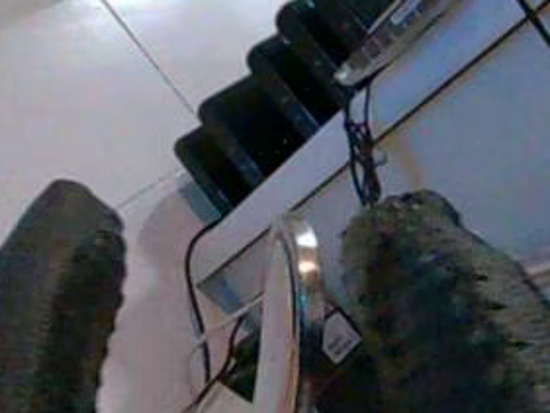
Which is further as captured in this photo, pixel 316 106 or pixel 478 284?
pixel 316 106

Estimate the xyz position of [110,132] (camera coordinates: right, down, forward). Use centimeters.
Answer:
(-20.6, -9.3, 94.8)

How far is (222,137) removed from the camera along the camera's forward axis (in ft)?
2.737

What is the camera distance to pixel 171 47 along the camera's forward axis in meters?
1.039

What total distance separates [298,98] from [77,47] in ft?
1.166

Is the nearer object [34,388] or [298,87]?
[34,388]

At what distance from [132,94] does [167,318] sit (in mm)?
289

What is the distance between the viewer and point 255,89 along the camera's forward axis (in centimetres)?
83.4

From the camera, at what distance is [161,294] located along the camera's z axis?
0.916 metres

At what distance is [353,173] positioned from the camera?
25.72 inches

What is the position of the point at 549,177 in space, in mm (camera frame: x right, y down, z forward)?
(183, -21, 543)

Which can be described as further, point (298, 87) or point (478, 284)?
point (298, 87)

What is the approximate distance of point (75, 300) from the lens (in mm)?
77

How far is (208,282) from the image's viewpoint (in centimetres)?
93.7

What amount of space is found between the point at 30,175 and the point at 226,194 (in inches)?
9.02

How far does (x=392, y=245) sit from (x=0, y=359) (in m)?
0.047

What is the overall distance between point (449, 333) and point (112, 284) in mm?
37

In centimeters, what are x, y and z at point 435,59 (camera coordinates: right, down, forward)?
(11.2, -10.4, 55.5)

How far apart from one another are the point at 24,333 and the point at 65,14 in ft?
3.213

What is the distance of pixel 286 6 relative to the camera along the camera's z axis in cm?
71.7

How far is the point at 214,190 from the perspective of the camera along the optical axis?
2.929 ft
